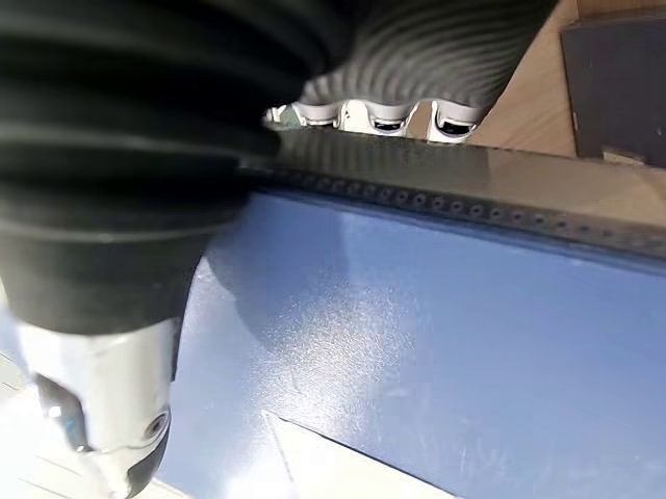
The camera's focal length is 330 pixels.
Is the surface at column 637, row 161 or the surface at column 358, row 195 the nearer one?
The surface at column 358, row 195.

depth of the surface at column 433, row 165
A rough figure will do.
9 centimeters.

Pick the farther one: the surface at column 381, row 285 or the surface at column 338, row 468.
The surface at column 338, row 468.

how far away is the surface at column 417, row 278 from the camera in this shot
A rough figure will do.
8 centimeters.

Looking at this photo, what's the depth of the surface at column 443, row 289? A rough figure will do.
8 centimeters.

